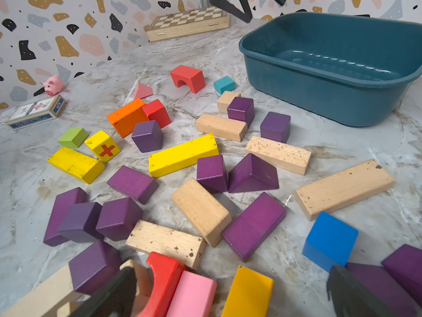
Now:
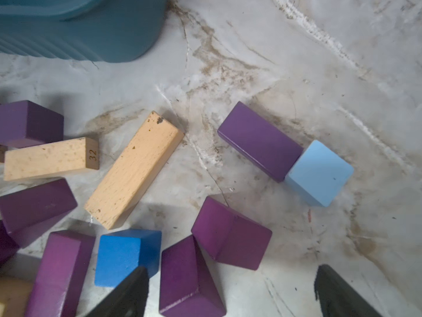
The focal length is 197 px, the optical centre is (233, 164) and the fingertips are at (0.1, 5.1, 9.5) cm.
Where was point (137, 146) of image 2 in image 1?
[354, 174]
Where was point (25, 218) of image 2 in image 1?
[256, 173]
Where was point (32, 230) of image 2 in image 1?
[247, 184]
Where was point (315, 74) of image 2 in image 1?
out of view
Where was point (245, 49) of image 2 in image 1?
out of view
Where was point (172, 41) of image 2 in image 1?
[389, 128]
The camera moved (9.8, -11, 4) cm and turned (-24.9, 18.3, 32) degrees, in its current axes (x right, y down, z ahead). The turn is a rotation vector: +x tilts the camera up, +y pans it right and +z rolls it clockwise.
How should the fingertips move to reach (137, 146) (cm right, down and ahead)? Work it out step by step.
In image 1: (354, 174)
Lens distortion: small
With the camera's turn undone = (354, 174) rotated by (24.9, -18.3, -32) degrees = (255, 41)
Parallax in x = 255 - 137 = 118 px
Pixels from centre = 255 - 233 = 22 px
Depth = (focal length * move right - pixels from centre * move ahead) / parallax = (197 * 9.8 - 22 * 4) / 118 = (1930.6 - 88) / 118 = 1842.6 / 118 = 15.6 cm
Right of the camera = (x - centre x) * depth / focal length = (137 - 233) * 15.6 / 197 = -7.6 cm
Down from the camera = (y - centre y) * depth / focal length = (146 - 164) * 15.6 / 197 = -1.4 cm
From the fingertips = (right, down, depth) - fingertips = (-7.6, -1.4, 15.6) - (0.1, 5.1, 9.5) = (-7.7, -6.5, 6.1) cm
Between the fingers? no
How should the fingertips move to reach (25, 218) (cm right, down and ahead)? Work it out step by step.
In image 1: (256, 173)
Lens distortion: small
With the camera's turn undone = (256, 173) rotated by (24.9, -18.3, -32) degrees = (170, 90)
Parallax in x = 170 - 25 = 145 px
Pixels from centre = 170 - 233 = -63 px
Depth = (focal length * move right - pixels from centre * move ahead) / parallax = (197 * 9.8 - (-63) * 4) / 145 = (1930.6 - (-252)) / 145 = 2182.6 / 145 = 15.1 cm
Right of the camera: about -15.9 cm
Down from the camera: about 3.9 cm
From the fingertips = (right, down, depth) - fingertips = (-15.9, 3.9, 15.1) - (0.1, 5.1, 9.5) = (-16.0, -1.2, 5.6) cm
Between the fingers? no
